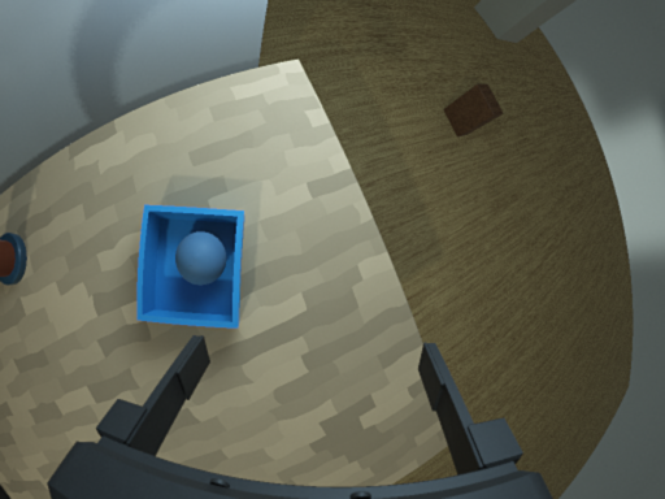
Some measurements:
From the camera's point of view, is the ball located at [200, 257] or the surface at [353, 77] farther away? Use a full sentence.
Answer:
Seen from the camera, of the surface at [353, 77] and the ball located at [200, 257] the further one is the surface at [353, 77].
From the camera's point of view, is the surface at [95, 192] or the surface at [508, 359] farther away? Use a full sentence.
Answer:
Seen from the camera, of the surface at [508, 359] and the surface at [95, 192] the further one is the surface at [508, 359].
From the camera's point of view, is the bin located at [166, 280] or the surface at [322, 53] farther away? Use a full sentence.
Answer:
Seen from the camera, of the surface at [322, 53] and the bin located at [166, 280] the further one is the surface at [322, 53].
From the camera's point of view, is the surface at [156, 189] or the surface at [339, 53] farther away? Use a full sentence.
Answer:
Seen from the camera, of the surface at [339, 53] and the surface at [156, 189] the further one is the surface at [339, 53].
